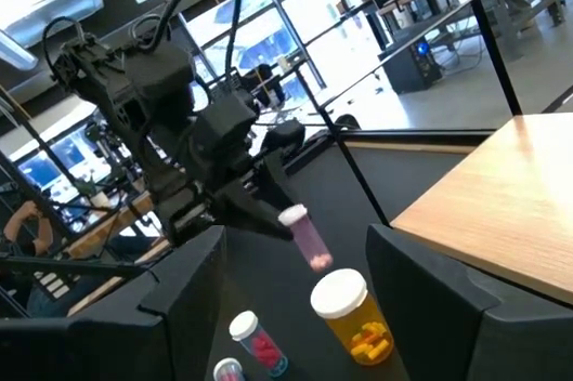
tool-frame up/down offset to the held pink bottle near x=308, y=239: 0.099 m down
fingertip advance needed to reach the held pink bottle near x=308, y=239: 0.180 m
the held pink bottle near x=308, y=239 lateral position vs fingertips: 0.022 m to the right
